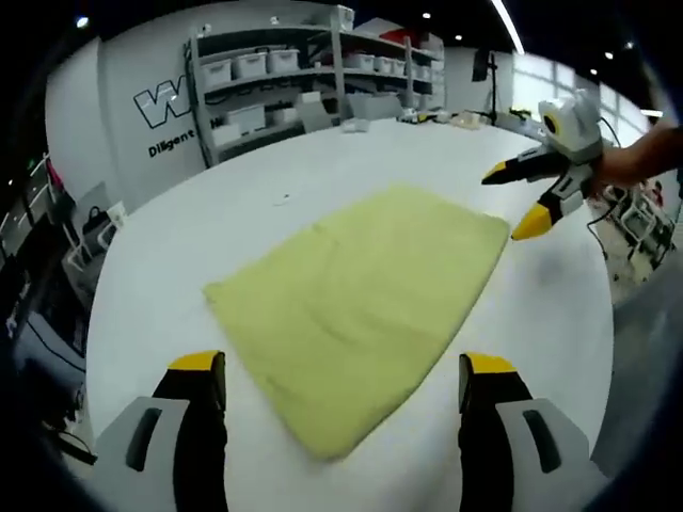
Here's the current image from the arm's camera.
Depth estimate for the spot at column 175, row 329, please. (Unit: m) around 0.201 m
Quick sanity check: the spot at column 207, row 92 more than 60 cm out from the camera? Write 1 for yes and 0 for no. 1
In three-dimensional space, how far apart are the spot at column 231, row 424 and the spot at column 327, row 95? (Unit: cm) around 339.4 cm
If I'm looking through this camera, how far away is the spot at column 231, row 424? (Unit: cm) around 12.9 cm
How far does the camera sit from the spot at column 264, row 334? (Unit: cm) around 19.6 cm
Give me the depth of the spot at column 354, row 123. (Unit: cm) around 90.1 cm
